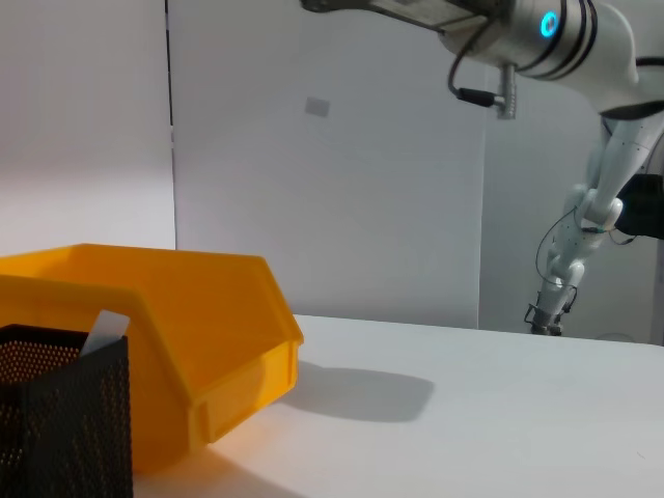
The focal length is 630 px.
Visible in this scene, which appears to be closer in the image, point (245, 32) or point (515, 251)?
point (245, 32)

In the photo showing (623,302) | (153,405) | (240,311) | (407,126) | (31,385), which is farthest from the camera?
(623,302)

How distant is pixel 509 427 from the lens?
459 mm

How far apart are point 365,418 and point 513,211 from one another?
201.4 cm

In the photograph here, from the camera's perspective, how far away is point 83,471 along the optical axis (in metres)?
0.283

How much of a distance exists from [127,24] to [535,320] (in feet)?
4.672

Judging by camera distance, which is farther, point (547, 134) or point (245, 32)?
point (547, 134)

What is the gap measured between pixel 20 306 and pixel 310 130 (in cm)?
45.9

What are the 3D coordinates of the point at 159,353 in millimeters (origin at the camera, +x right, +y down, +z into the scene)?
(-93, 57, 355)

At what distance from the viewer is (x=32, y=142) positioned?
1.934ft

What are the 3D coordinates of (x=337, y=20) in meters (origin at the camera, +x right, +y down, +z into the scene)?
(0.015, -0.275, 0.755)

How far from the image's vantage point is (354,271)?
79.1 centimetres

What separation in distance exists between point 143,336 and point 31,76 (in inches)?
13.79

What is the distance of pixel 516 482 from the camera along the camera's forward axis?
38.3 cm

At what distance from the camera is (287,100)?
2.565 feet

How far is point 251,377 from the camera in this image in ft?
1.341

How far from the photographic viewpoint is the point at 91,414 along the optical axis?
28.5 centimetres

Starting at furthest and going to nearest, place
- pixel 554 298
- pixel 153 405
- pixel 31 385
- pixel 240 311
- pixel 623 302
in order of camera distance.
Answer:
pixel 623 302 → pixel 554 298 → pixel 240 311 → pixel 153 405 → pixel 31 385

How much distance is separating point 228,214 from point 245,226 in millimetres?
27

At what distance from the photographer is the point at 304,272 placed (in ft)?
2.645

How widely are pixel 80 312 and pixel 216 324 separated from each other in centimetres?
12.8

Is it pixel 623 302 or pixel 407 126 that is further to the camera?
pixel 623 302

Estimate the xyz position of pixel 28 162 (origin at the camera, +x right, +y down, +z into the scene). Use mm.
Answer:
(-271, -82, 585)
